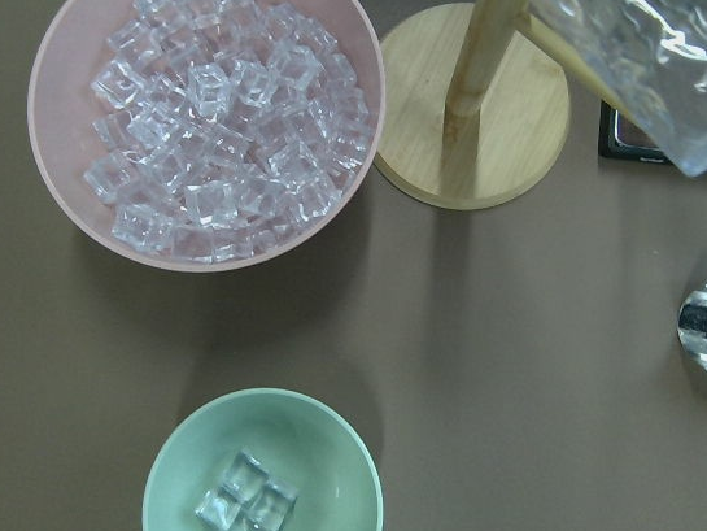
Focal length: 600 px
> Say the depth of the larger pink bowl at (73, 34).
13.7 in
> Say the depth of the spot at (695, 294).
15.7 in
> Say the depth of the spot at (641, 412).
15.8 in
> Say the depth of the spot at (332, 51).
14.7 in
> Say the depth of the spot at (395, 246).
16.4 in
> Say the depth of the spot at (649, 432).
15.7 in
